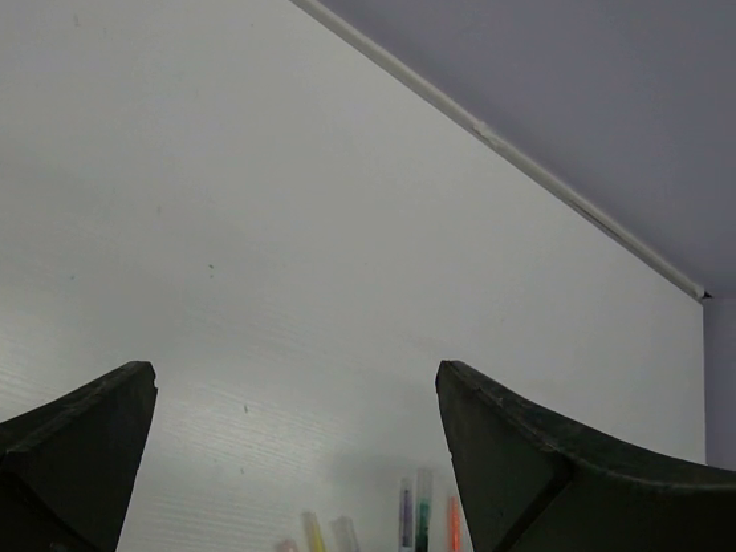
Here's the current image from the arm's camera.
how far left-right is the green pen at (425, 477) relative to the hand
Answer: Right by 10.2 centimetres.
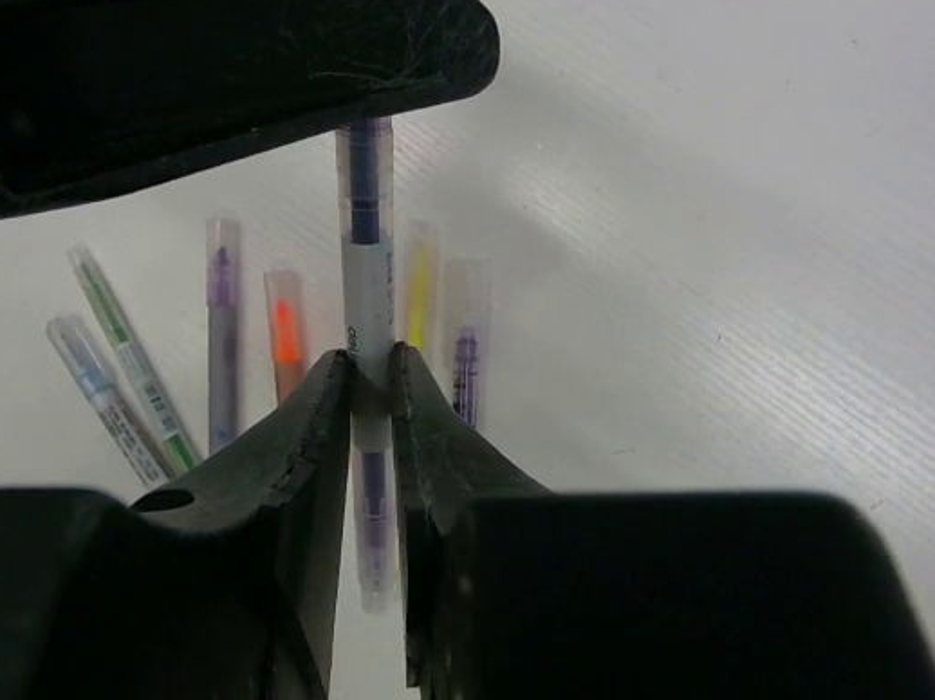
how far left-right is the orange highlighter at (282, 284) relative to the hand
Answer: Left by 4.3 centimetres.
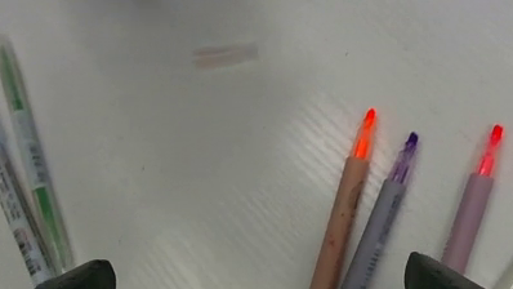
how far left-right is the green pen at (39, 179) relative to the hand
Answer: Left by 12.5 centimetres.
